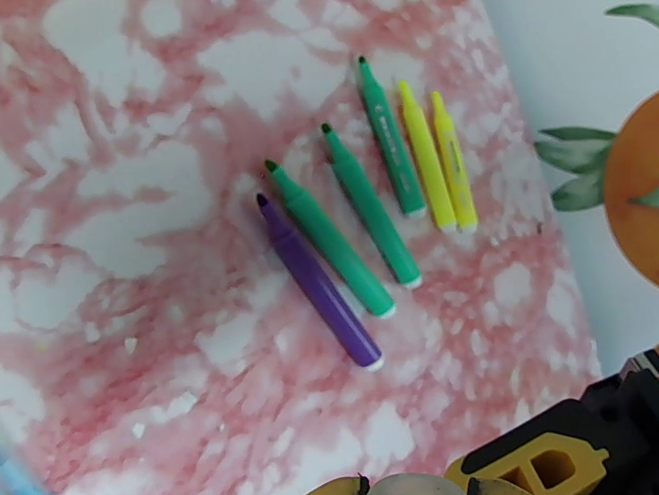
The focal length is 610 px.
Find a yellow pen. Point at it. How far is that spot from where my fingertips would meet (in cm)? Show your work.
Where the fingertips would meet: at (385, 490), depth ≈ 9.2 cm
Yellow pen: at (415, 120), depth ≈ 45.8 cm
Ahead = object depth - fingertip depth = 45.8 - 9.2 = 36.6 cm
Right of the fingertips ≈ 0.4 cm
Down from the fingertips ≈ -11.4 cm
Total distance = √(ahead² + right² + down²) = √(36.6² + 0.4² + (-11.4)²) = 38.3 cm
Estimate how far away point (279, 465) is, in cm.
27.9
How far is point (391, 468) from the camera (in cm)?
34.9
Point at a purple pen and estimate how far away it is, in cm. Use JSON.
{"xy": [295, 253], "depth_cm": 32.1}
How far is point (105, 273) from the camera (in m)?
0.230
